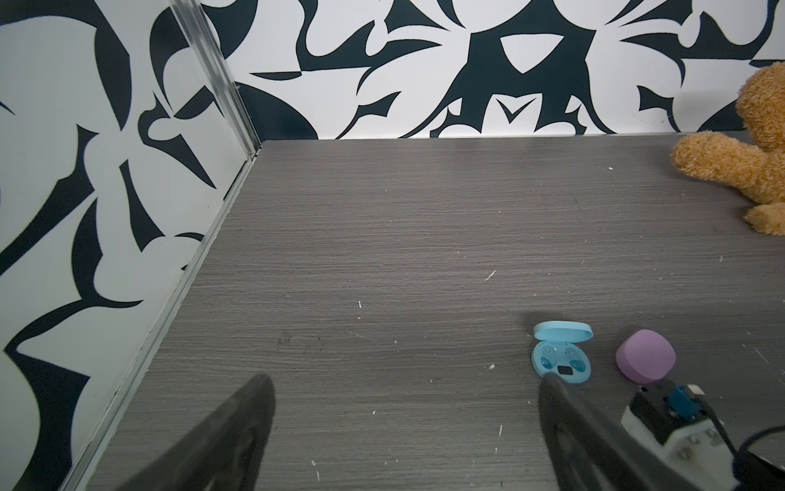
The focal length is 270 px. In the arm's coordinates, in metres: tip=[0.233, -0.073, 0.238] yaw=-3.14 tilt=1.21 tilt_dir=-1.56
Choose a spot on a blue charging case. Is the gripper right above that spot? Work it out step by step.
Blue charging case: at (557, 356)
Going straight down, the gripper lands at: (401, 462)
Error right in the picture: about 0.173 m
Error up in the picture: about 0.085 m
Picture right, in the arm's axes = (cos(yaw), sin(yaw)) = (cos(-3.14), sin(-3.14)) = (-1.000, -0.002)
Picture up, in the arm's axes = (-sin(yaw), cos(yaw)) = (0.002, -1.000)
Move = error right * picture right + error up * picture up = 0.173 * (-1.000, -0.002) + 0.085 * (0.002, -1.000) = (-0.173, -0.085) m
New position = tip + move = (0.233, -0.073) + (-0.173, -0.085) = (0.060, -0.158) m
Distance to move = sqrt((-0.173)^2 + (-0.085)^2) = 0.193 m
Lined up (within 0.02 m)? 0.193 >= 0.02, so no
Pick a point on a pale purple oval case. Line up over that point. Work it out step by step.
Pale purple oval case: at (644, 355)
Going straight down, the gripper lands at: (401, 462)
Error right in the picture: about 0.264 m
Error up in the picture: about 0.084 m
Picture right, in the arm's axes = (cos(yaw), sin(yaw)) = (cos(-3.14), sin(-3.14)) = (-1.000, -0.002)
Picture up, in the arm's axes = (-sin(yaw), cos(yaw)) = (0.002, -1.000)
Move = error right * picture right + error up * picture up = 0.264 * (-1.000, -0.002) + 0.084 * (0.002, -1.000) = (-0.264, -0.085) m
New position = tip + move = (0.233, -0.073) + (-0.264, -0.085) = (-0.031, -0.158) m
Distance to move = sqrt((-0.264)^2 + (-0.085)^2) = 0.277 m
Lined up before moving (within 0.02 m)? 0.277 >= 0.02, so no
